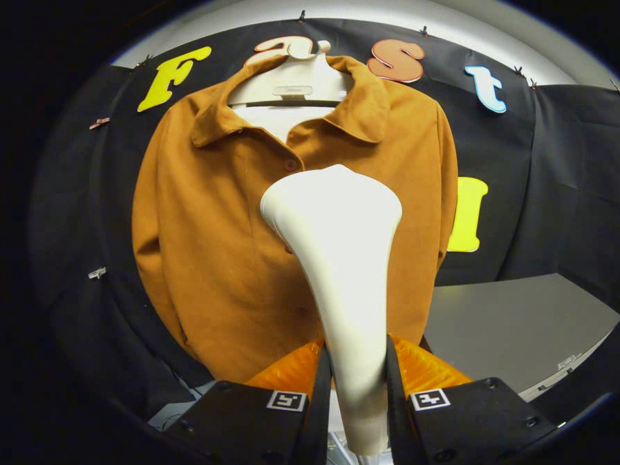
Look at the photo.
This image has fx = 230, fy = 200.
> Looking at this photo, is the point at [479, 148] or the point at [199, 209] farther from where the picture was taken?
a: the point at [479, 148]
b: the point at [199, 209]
a
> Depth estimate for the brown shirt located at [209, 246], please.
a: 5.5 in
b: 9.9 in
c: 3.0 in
b
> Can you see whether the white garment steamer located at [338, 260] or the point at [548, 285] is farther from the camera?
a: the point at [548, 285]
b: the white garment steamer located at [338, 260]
a
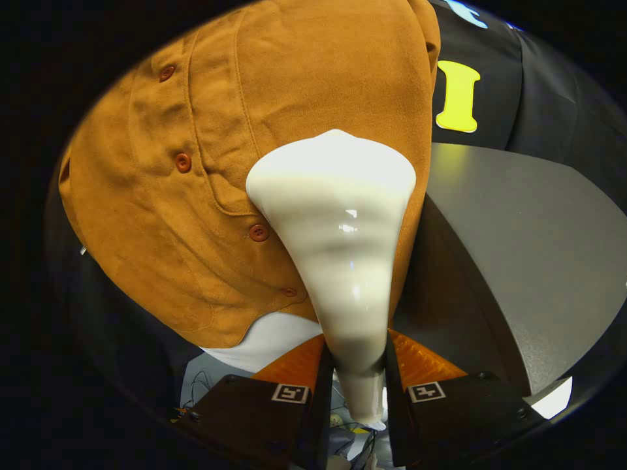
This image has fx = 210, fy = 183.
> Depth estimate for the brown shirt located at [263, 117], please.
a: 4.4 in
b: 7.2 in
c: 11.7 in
a
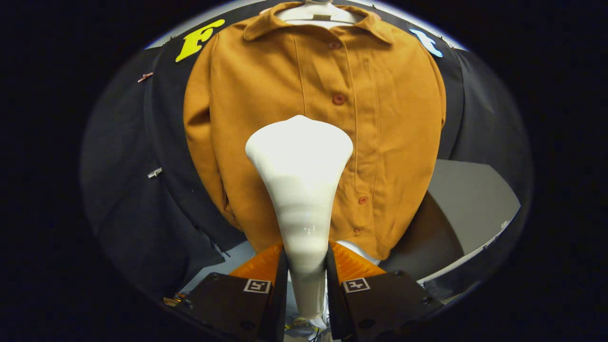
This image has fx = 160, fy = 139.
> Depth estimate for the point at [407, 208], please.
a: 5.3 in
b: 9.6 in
b
